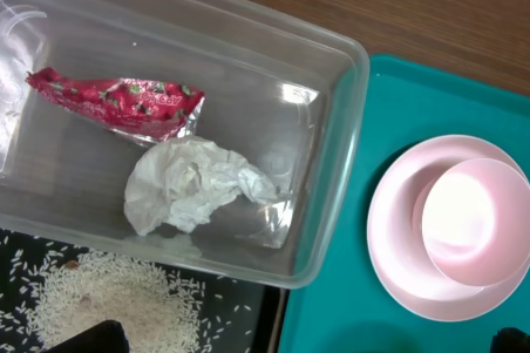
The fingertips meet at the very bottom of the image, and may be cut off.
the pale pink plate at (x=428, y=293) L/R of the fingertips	right
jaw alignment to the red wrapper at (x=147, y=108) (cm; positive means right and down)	(-13.8, -0.6)
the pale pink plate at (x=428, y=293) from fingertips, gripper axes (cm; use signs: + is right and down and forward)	(12.0, 17.8, 23.9)
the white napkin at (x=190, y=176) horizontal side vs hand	left
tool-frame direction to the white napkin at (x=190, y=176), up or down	down
